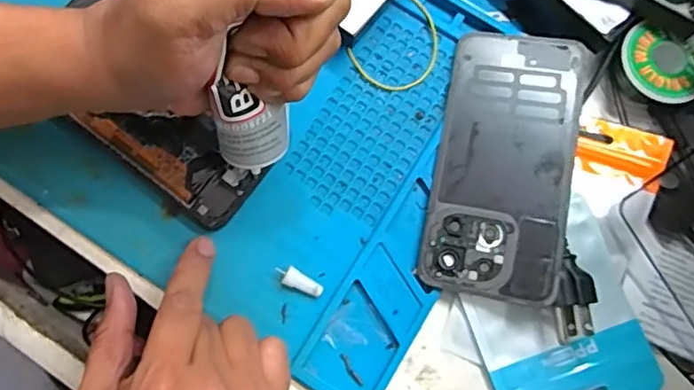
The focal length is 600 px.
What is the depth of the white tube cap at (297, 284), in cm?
33.8
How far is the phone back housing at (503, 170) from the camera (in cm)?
34.8
